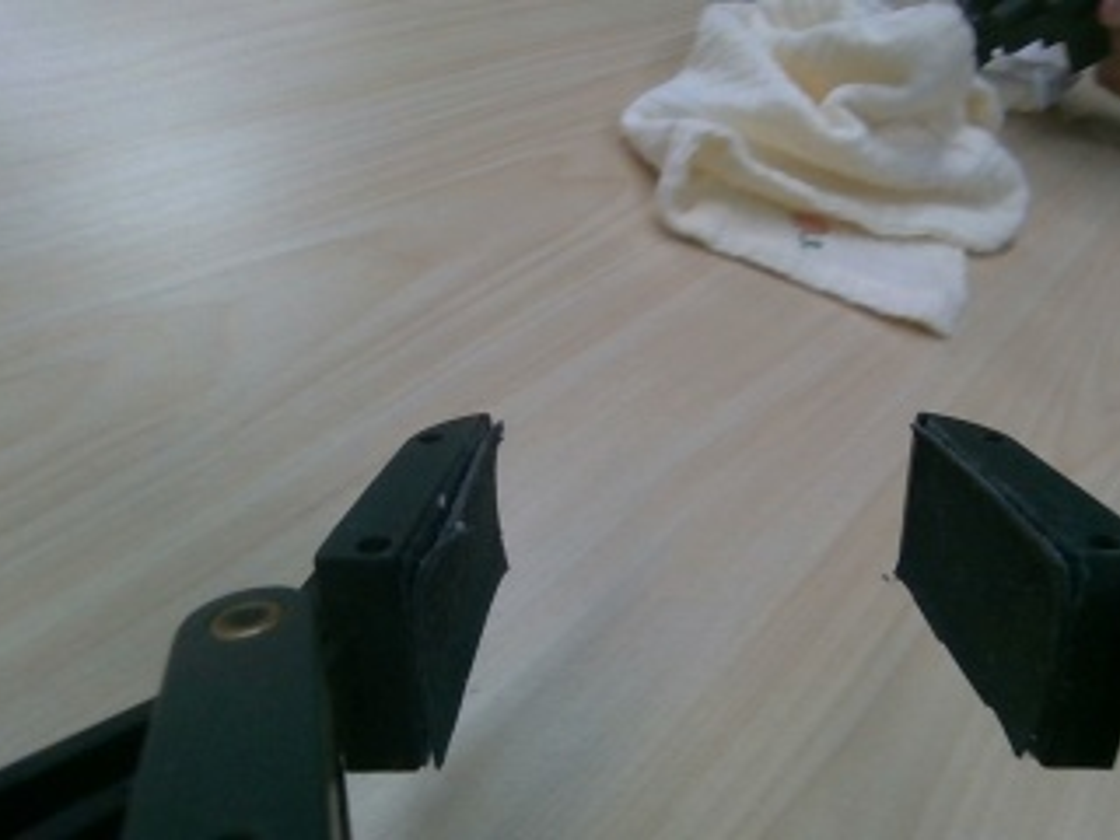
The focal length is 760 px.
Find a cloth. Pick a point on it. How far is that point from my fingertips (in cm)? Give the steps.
Where the fingertips would meet: at (695, 470), depth ≈ 11.4 cm
Cloth: at (841, 148), depth ≈ 27.0 cm
Forward = object depth − fingertip depth = 27.0 − 11.4 = 15.6 cm
Right of the fingertips ≈ 6.6 cm
Down from the fingertips ≈ -10.4 cm
Total distance = √(forward² + right² + down²) = √(15.6² + 6.6² + (-10.4)²) = 19.9 cm
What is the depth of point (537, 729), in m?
0.15
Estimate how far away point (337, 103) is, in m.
0.25
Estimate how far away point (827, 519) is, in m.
0.20
